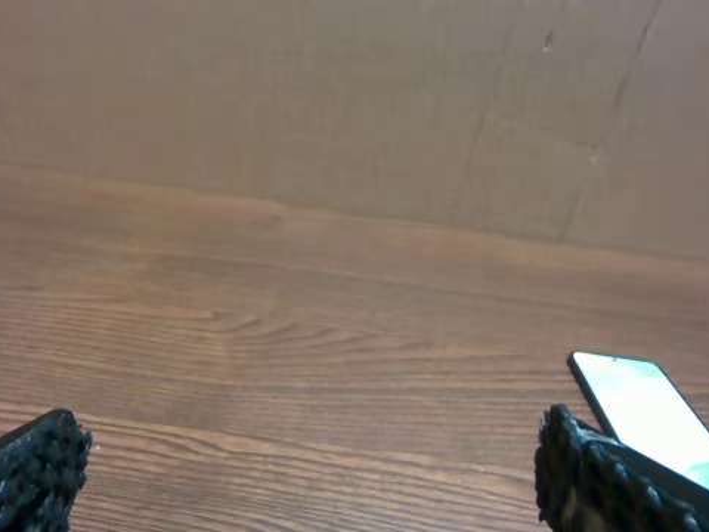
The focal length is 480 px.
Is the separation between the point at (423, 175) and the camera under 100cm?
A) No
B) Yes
B) Yes
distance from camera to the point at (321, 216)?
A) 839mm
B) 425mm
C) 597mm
C) 597mm
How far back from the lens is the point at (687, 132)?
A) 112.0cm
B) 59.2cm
B) 59.2cm
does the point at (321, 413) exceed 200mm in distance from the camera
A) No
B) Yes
B) Yes
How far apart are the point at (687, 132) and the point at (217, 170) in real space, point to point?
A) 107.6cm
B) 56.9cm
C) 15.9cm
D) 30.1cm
B) 56.9cm
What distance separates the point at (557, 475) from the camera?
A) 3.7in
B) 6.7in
A) 3.7in
